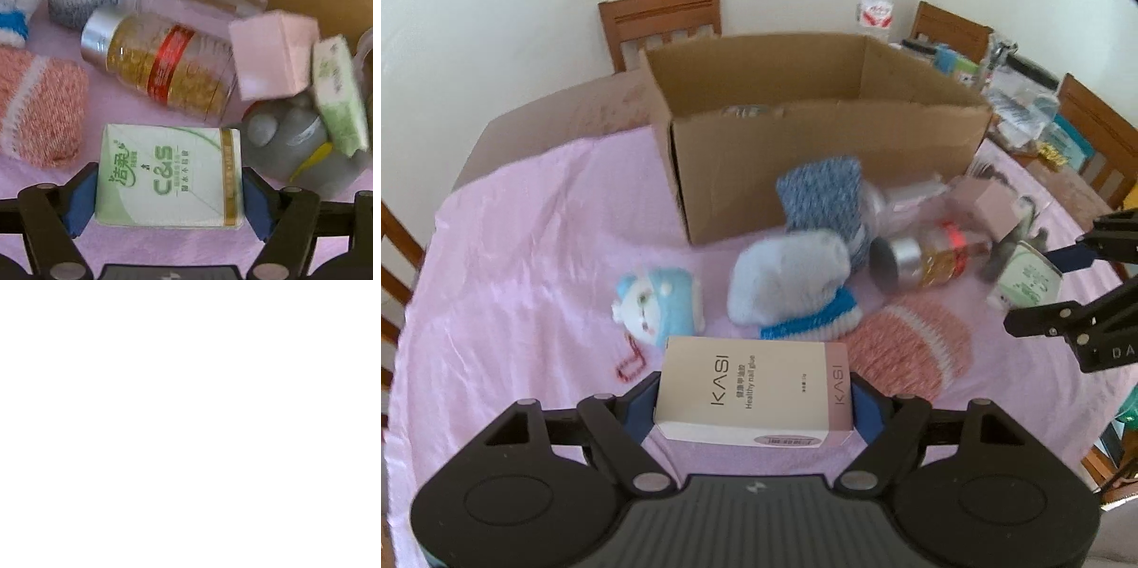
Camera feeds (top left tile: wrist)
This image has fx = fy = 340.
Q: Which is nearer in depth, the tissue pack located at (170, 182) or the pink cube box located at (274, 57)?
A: tissue pack
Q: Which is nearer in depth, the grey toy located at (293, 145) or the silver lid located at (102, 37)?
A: grey toy
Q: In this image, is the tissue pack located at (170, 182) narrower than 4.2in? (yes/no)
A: yes
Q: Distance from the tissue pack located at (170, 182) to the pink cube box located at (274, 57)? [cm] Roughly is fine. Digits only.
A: 7
